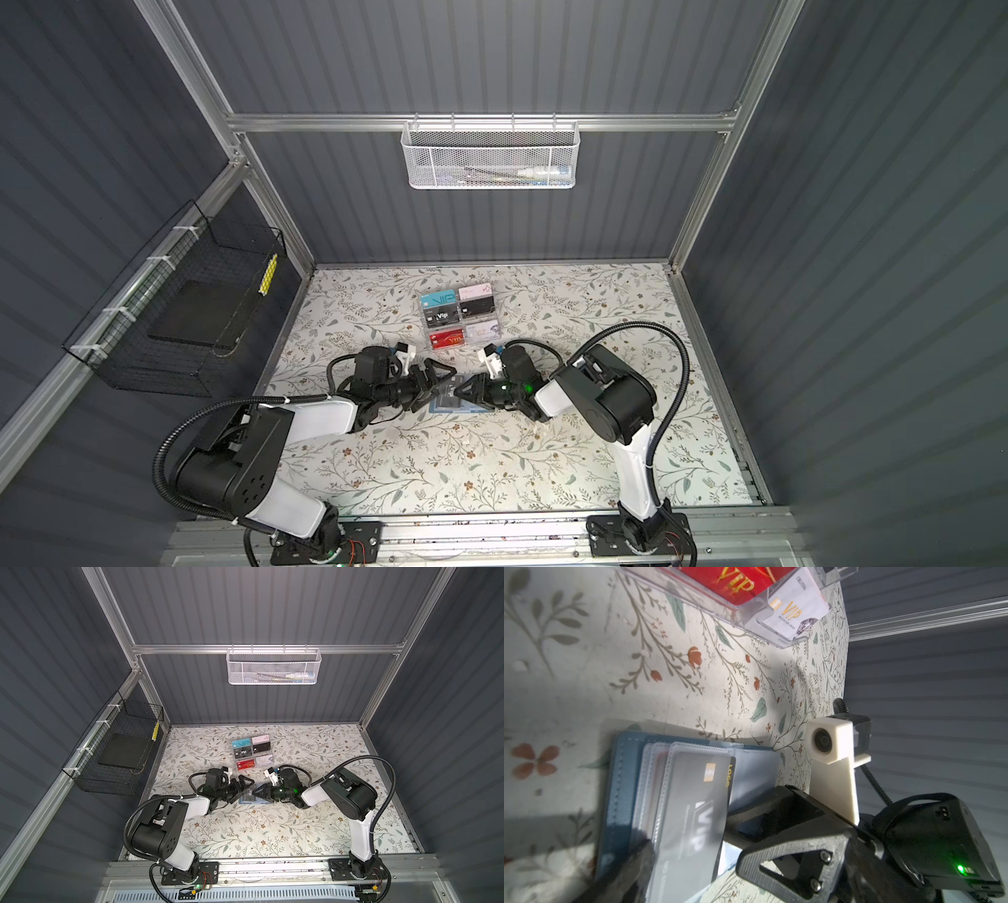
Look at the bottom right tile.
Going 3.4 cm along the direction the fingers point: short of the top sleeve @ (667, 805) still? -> No
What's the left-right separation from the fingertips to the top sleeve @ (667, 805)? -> Left by 4 cm
